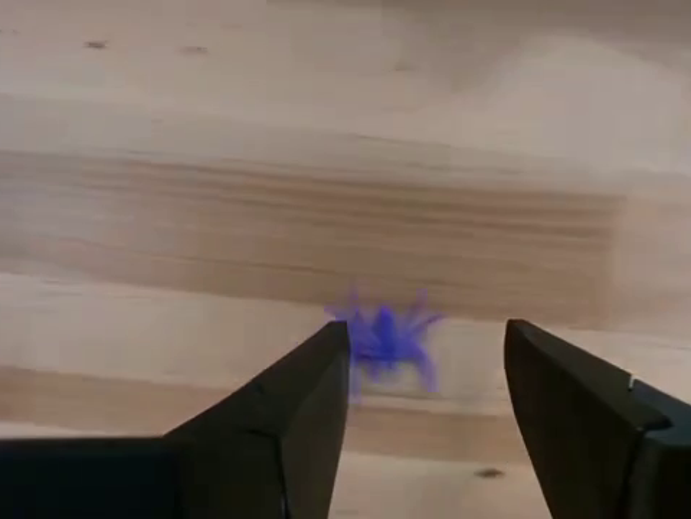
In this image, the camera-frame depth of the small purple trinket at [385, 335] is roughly thirteen centimetres.
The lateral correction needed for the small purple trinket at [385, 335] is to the left.
